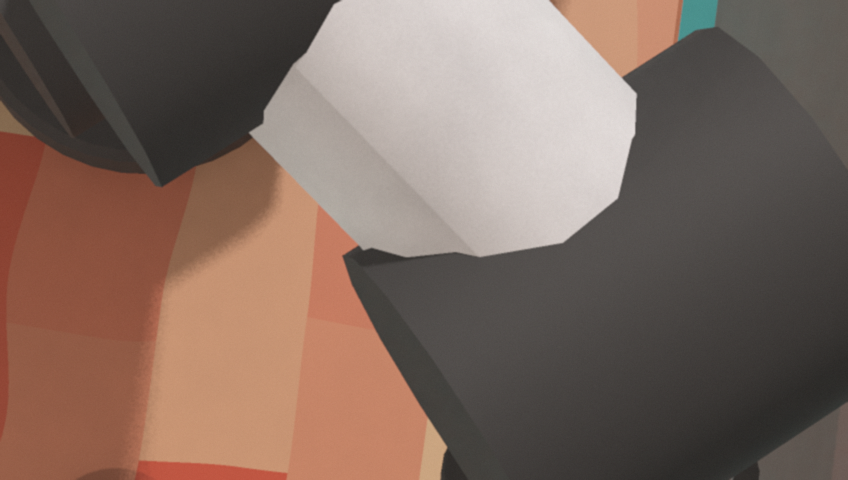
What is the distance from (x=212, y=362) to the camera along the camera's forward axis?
4.006 feet

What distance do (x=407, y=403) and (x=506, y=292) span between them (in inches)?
17.31

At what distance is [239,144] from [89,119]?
127 millimetres

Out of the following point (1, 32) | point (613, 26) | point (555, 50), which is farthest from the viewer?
point (613, 26)

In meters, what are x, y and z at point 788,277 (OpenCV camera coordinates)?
(0.095, 0.010, 0.791)

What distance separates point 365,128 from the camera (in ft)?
2.573

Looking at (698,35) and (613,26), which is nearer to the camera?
(698,35)

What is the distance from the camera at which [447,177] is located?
0.787 meters

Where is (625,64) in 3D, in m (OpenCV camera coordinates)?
(0.083, -0.072, 1.247)

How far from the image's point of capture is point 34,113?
3.930 feet

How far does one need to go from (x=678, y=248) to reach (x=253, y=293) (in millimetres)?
459

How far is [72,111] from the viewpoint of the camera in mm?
1094

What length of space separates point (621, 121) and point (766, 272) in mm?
56

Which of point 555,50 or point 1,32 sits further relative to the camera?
point 1,32

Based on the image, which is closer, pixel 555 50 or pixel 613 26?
pixel 555 50

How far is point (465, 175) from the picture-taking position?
0.786 metres

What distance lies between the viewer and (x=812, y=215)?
0.790 metres

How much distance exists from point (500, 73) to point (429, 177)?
33 millimetres

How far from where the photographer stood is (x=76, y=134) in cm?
111.1

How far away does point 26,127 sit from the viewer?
1221 mm

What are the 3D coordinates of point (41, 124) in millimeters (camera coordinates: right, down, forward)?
(-151, -46, 1199)

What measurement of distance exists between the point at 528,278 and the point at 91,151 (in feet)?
1.456

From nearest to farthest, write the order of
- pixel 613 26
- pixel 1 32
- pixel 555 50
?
pixel 555 50, pixel 1 32, pixel 613 26
